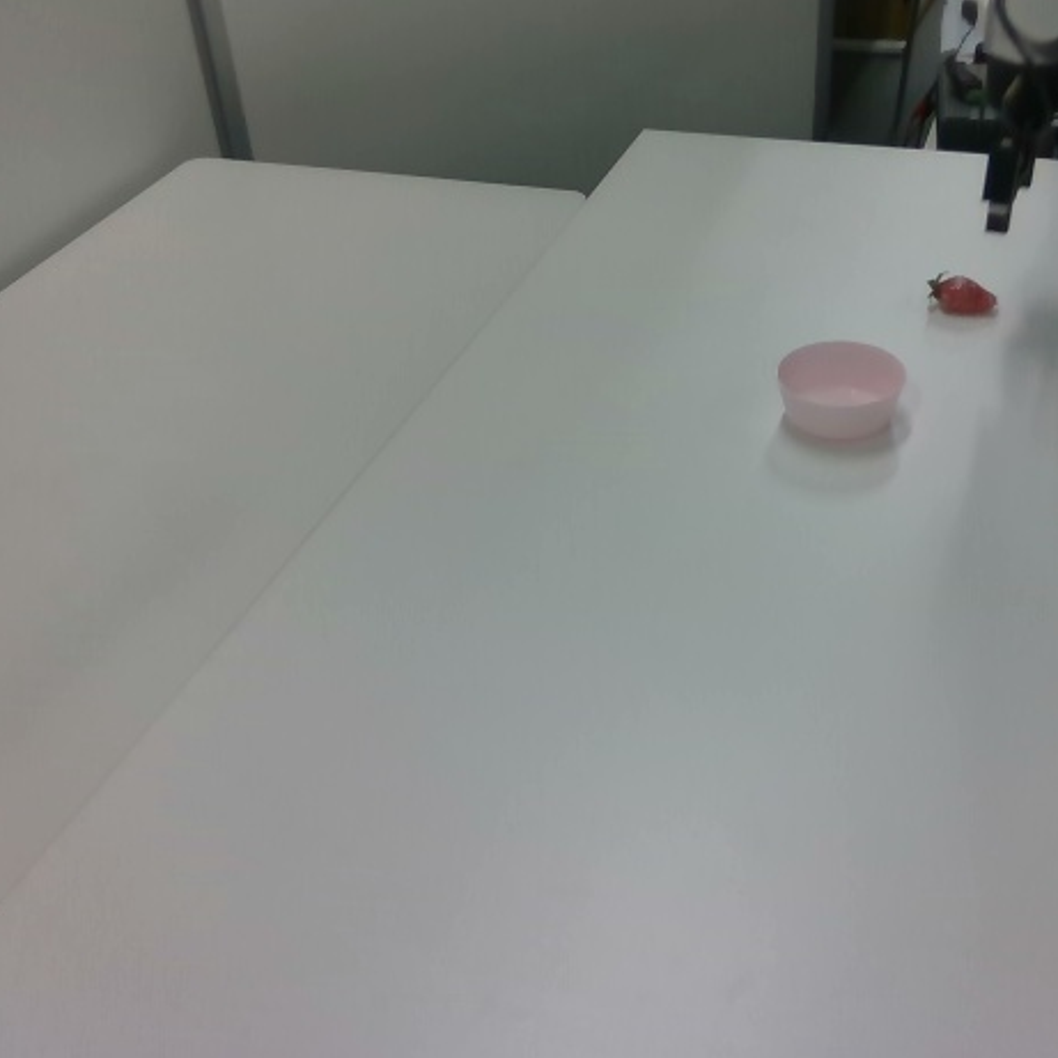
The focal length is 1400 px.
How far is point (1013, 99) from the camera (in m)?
1.287
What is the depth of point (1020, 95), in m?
1.281
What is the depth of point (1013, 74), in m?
1.273
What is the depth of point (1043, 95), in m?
1.277
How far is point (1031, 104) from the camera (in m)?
1.283
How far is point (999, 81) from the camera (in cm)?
128.8
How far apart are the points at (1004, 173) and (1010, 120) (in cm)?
4.9
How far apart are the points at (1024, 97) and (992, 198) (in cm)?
9.4
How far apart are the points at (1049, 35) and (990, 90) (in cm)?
19.1
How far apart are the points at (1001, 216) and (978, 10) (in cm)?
19.1
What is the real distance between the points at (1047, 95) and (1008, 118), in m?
0.039
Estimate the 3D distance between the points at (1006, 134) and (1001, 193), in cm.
5.5
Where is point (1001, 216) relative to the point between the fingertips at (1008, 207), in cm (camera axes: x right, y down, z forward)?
-2.3, 2.0, -5.2
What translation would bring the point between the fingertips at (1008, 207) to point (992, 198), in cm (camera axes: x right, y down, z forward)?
-4.0, 0.8, -7.8
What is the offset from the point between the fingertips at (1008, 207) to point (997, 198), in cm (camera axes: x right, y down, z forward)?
-3.7, 0.9, -8.0
